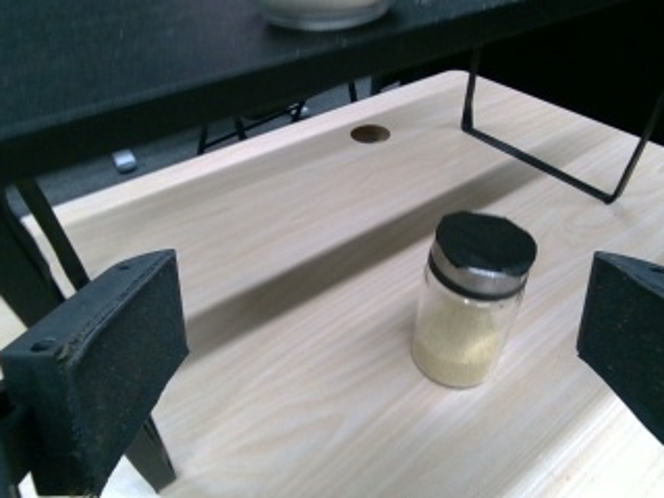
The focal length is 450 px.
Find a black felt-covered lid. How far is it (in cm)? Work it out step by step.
Position in the image: (484, 250)
Edges: (434, 246), (530, 266)
Size in pixels = √((530 − 434)² + (266 − 246)²) = 98 px
Physical size ≈ 5.0 cm
Depth = focal length × physical size ÷ size in pixels = 450 × 5.0 ÷ 98 = 23.0 cm
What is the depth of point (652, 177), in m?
0.482
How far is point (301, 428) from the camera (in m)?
0.283
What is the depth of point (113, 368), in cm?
6.6
